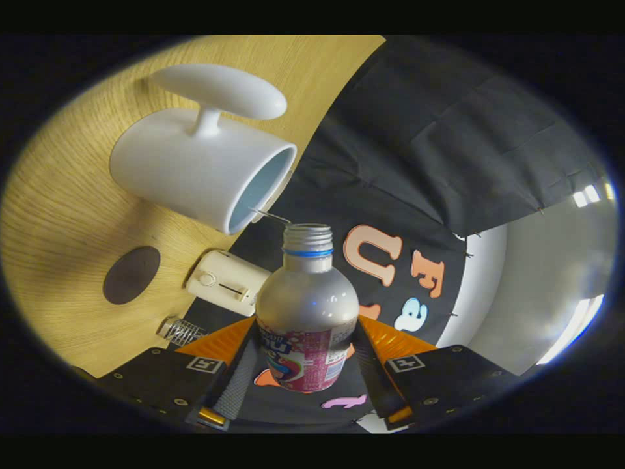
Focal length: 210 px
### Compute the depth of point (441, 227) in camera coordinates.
The estimated depth of point (441, 227) from the camera is 116.3 cm.

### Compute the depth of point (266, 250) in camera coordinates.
The estimated depth of point (266, 250) from the camera is 82.7 cm.

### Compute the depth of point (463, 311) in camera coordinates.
The estimated depth of point (463, 311) from the camera is 143.8 cm.

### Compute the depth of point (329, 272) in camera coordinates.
The estimated depth of point (329, 272) from the camera is 11.7 cm.

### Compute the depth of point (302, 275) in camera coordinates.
The estimated depth of point (302, 275) from the camera is 11.2 cm.

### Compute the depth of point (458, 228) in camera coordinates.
The estimated depth of point (458, 228) from the camera is 110.3 cm.

